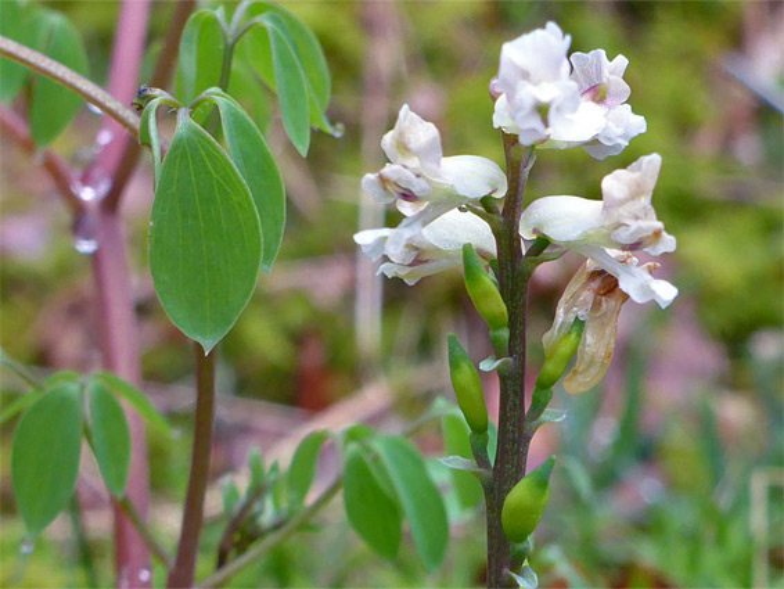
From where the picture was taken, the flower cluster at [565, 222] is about 0.169 m away.
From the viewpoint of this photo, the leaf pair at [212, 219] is 0.170 m away.
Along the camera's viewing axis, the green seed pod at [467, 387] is 0.170 m out.
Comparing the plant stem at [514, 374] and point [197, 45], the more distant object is point [197, 45].
